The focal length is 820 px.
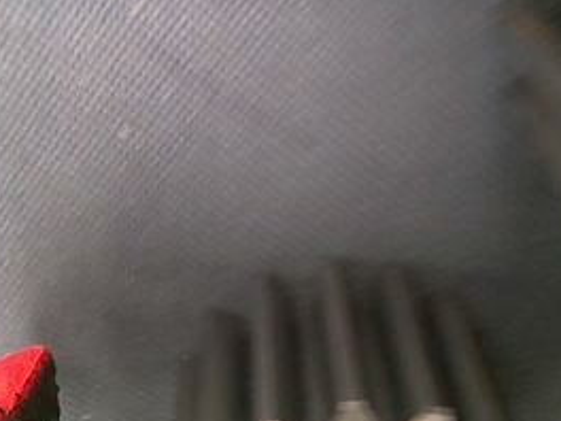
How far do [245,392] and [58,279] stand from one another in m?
0.027

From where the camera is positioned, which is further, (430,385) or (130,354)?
(130,354)

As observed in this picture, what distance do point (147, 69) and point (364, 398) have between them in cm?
4.1

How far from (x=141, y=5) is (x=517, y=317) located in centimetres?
6.3

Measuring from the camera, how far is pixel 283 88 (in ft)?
0.296

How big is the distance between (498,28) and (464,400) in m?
0.041

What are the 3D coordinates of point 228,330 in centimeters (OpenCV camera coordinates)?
(-0.7, 1.5, 10.4)

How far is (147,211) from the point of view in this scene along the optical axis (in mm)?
97

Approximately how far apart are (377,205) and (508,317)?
0.085 ft

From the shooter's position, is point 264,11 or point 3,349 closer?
point 264,11

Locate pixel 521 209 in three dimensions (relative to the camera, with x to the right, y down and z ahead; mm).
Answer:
(30, 0, 100)

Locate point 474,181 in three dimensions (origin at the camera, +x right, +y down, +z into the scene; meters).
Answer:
(0.023, -0.004, 0.098)

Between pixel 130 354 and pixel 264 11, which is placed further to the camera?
pixel 130 354

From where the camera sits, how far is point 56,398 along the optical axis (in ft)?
0.343

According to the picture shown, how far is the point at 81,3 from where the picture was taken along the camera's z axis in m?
0.084

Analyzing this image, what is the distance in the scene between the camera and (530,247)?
4.06 inches

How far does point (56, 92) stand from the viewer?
89mm

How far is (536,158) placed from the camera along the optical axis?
9.7 centimetres

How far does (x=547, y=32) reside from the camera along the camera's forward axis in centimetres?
7.7

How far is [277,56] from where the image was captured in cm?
8.8
